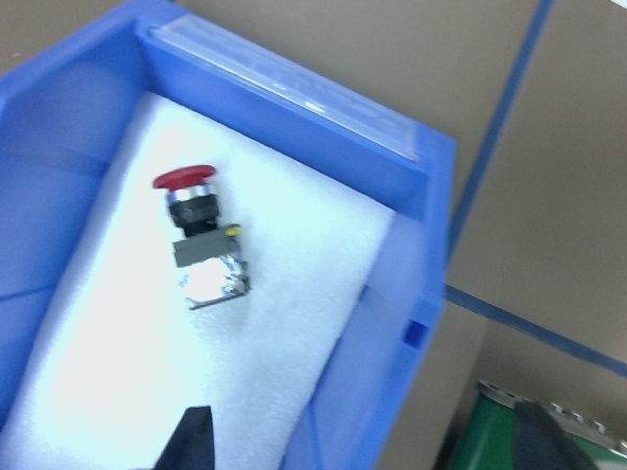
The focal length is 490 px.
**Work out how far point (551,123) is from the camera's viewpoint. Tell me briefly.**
Maybe 34.5 cm.

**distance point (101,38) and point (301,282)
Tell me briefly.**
Straight line: 17.1 cm.

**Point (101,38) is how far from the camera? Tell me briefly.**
24.1 cm from the camera.

